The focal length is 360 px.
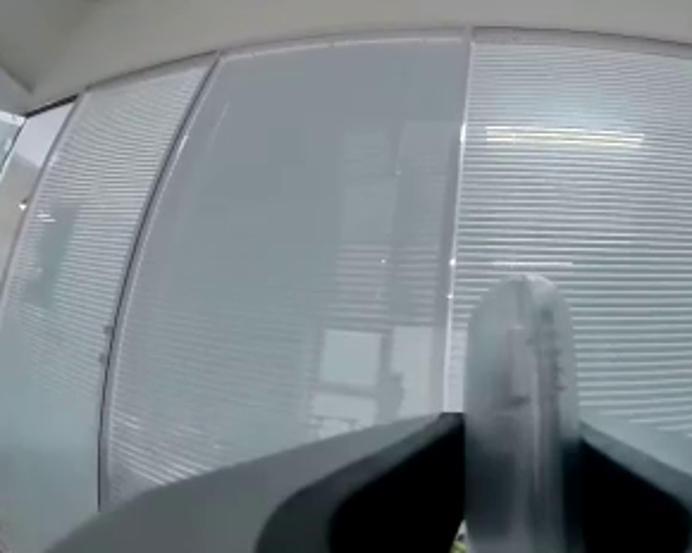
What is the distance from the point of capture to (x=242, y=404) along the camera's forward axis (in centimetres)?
94.8

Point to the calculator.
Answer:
(519, 470)

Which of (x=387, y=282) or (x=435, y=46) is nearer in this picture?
(x=387, y=282)

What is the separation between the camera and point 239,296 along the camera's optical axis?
102.9cm

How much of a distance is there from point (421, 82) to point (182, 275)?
0.919 m

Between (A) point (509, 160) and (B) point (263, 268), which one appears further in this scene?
(B) point (263, 268)

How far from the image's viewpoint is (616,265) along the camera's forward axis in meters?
0.680

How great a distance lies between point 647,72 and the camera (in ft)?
2.408

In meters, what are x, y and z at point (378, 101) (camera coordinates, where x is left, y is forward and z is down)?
(-0.072, 1.056, -0.538)

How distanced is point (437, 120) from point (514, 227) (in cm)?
40.4

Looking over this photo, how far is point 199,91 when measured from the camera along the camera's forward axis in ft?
4.465

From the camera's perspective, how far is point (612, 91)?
772 mm

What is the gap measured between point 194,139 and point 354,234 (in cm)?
74.4

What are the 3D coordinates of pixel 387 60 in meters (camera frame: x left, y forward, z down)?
(-0.095, 1.094, -0.713)

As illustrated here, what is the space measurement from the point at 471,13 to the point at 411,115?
474 mm

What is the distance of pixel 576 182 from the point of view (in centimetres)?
76.5

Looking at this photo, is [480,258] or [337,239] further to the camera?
[337,239]

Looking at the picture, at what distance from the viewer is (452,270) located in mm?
841
